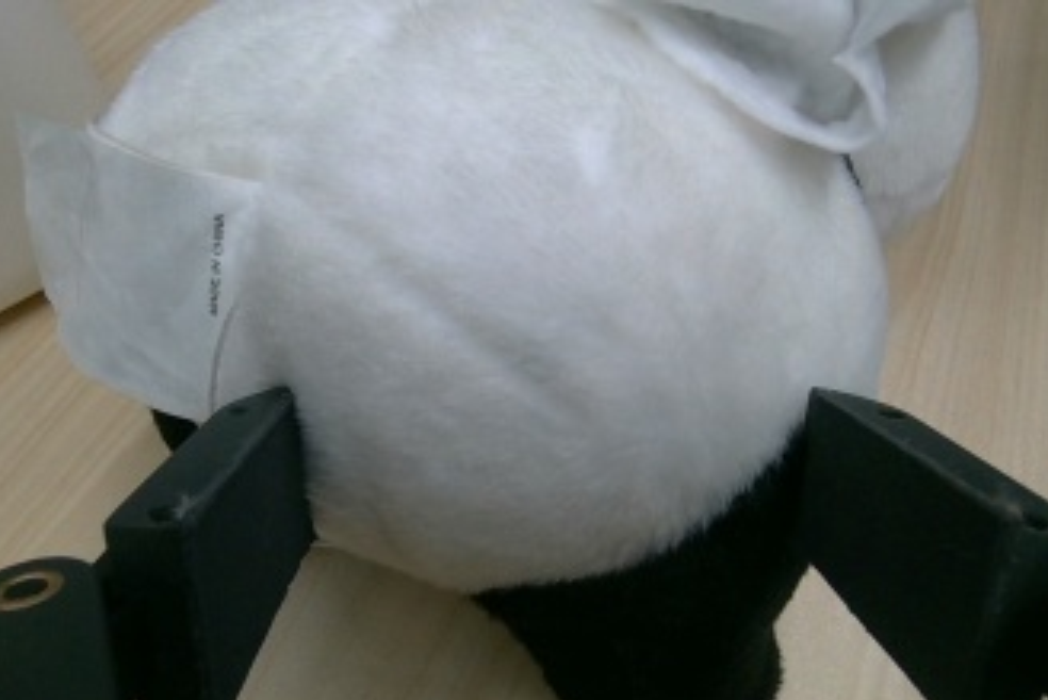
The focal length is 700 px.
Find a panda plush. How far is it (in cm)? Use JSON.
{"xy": [509, 218], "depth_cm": 8.0}
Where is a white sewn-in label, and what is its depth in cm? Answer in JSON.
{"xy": [142, 225], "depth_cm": 9.5}
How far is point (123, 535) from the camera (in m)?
0.063
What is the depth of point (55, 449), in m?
0.205
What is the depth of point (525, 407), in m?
0.081
